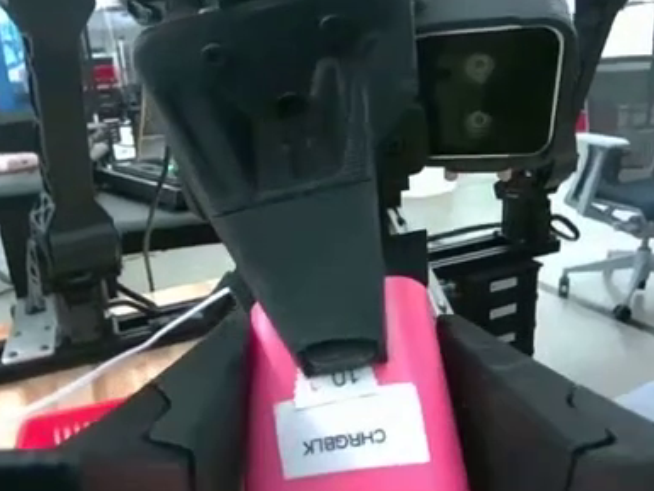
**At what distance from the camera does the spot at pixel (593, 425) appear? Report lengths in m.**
0.066 metres

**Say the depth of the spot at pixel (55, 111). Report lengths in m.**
0.455 metres

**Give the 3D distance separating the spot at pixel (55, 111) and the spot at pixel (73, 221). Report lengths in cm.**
10.8 centimetres

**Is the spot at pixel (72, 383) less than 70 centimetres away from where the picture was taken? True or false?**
True

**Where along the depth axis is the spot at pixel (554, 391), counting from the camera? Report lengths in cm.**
7.4 centimetres

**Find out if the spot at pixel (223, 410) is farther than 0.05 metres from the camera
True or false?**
True

